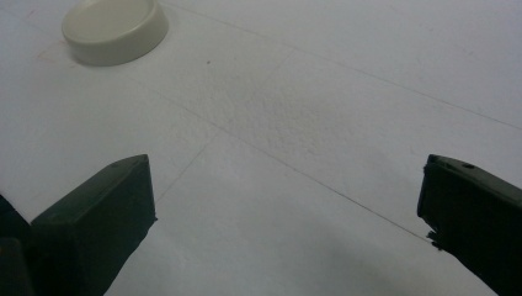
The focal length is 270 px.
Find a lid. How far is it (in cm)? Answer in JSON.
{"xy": [115, 30], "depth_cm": 21.2}
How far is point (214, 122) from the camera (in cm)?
17.9
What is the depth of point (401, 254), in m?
0.13
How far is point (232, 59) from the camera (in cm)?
21.1
